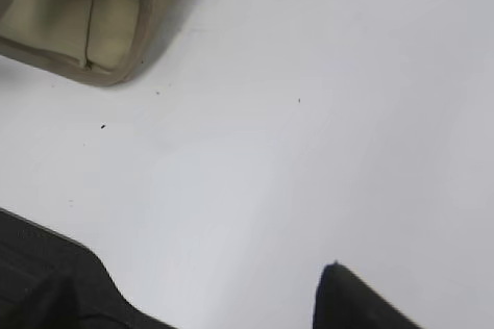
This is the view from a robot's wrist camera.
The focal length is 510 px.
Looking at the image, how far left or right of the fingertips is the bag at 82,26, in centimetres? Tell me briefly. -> Approximately 7 centimetres left.
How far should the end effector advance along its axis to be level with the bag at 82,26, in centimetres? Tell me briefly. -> Roughly 25 centimetres.
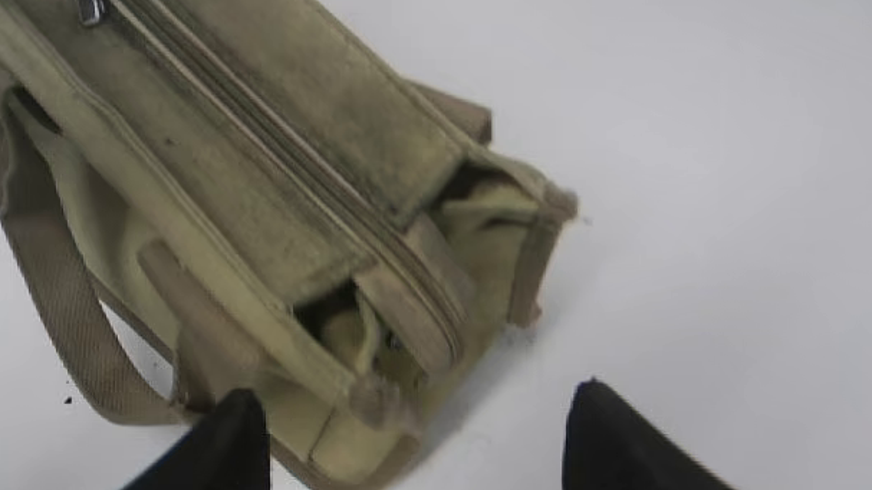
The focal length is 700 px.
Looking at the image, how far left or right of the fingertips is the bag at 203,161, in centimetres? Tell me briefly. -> Approximately 6 centimetres left.
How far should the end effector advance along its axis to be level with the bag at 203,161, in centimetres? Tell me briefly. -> Roughly 11 centimetres.
